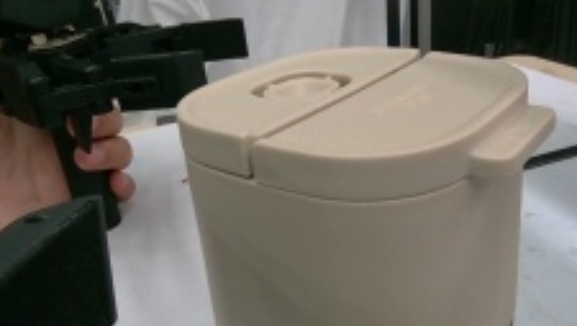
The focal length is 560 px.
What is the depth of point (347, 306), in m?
0.090
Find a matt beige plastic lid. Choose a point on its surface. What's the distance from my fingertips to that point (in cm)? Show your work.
Where the fingertips would meet: at (374, 213), depth ≈ 11.2 cm
Matt beige plastic lid: at (362, 124), depth ≈ 8.8 cm
Forward = object depth − fingertip depth = 8.8 − 11.2 = -2.4 cm
Right of the fingertips ≈ -0.4 cm
Down from the fingertips ≈ -1.5 cm
Total distance = √(forward² + right² + down²) = √((-2.4)² + (-0.4)² + (-1.5)²) = 2.9 cm
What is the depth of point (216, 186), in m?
0.094
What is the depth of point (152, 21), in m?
1.550
